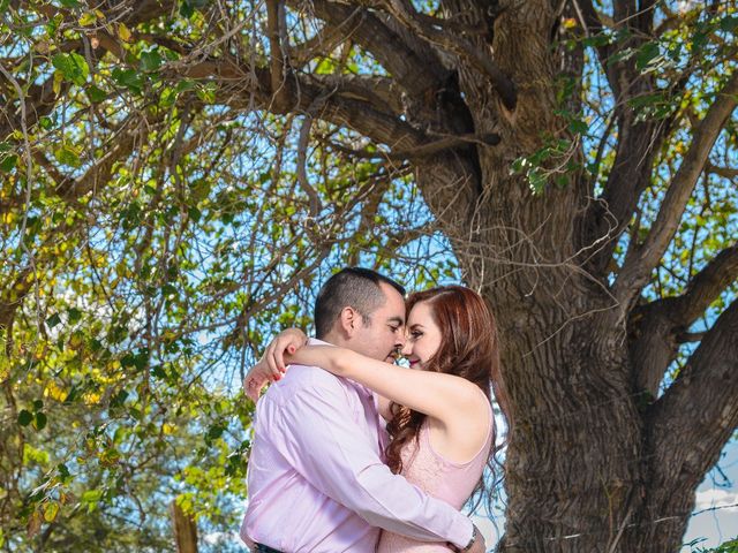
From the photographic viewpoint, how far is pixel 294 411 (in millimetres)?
2611

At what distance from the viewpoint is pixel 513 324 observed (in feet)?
18.4

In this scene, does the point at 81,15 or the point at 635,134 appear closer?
the point at 81,15

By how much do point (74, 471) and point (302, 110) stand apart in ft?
21.5

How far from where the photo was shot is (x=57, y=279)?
22.9ft

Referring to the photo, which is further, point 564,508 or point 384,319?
point 564,508

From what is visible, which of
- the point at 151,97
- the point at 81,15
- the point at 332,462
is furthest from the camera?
the point at 151,97

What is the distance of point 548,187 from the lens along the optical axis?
5.68 meters

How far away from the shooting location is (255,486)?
8.82ft

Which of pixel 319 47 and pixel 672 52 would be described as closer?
pixel 672 52

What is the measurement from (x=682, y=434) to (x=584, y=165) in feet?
5.08

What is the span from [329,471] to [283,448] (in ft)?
0.58

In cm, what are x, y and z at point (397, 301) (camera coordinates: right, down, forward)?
(8, 7, 300)

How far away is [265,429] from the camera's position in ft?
8.84

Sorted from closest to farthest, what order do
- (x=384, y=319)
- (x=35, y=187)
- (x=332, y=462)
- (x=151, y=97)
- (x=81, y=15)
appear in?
1. (x=332, y=462)
2. (x=384, y=319)
3. (x=81, y=15)
4. (x=151, y=97)
5. (x=35, y=187)

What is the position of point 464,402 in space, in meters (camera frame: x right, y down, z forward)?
(0.26, 0.34, 2.76)

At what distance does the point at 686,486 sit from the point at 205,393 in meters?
2.93

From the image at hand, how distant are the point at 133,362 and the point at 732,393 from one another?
313 centimetres

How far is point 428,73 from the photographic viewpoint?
6172mm

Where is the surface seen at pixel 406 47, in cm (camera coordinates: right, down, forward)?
(22, -137, 610)

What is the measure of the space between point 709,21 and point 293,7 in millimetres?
2323

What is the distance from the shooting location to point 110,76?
4121mm

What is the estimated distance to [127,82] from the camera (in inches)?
151
